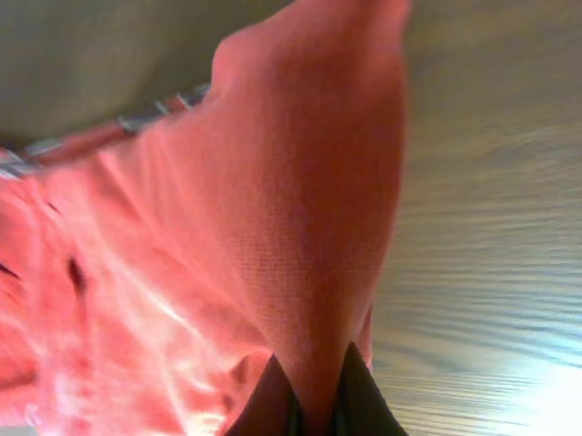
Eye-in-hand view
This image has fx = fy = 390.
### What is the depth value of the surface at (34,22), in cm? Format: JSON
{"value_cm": 23.1}

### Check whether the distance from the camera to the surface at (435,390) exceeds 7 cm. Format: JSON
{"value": true}

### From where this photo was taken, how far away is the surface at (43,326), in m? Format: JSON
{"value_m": 0.263}

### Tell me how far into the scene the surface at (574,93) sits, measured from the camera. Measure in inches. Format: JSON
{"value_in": 5.3}

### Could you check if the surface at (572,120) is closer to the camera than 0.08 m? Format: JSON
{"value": false}

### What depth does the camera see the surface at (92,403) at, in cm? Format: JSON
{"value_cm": 25.6}

